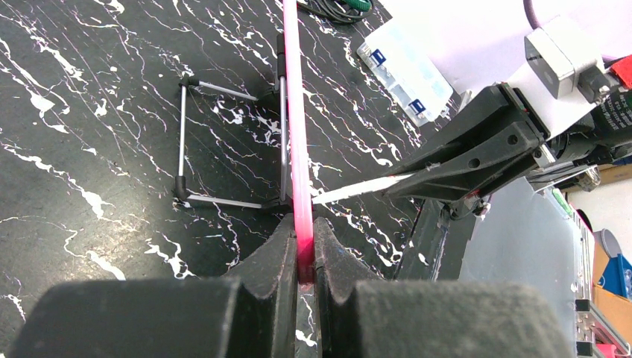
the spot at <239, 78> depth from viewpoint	17 inches
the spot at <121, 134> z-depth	13 inches
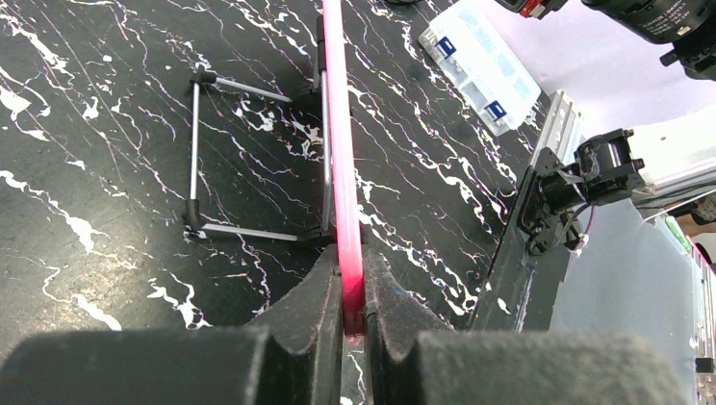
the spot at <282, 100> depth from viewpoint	17 inches
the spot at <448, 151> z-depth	22 inches
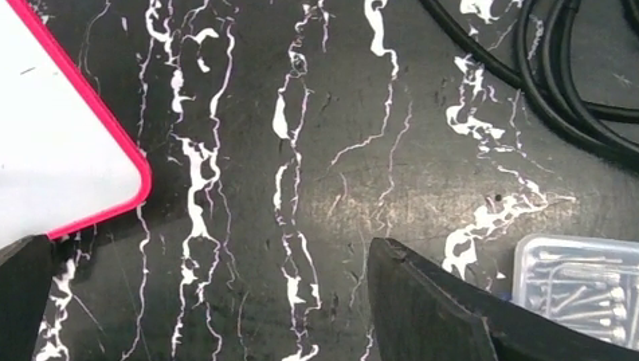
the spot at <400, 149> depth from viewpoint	13 inches
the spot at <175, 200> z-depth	14 inches
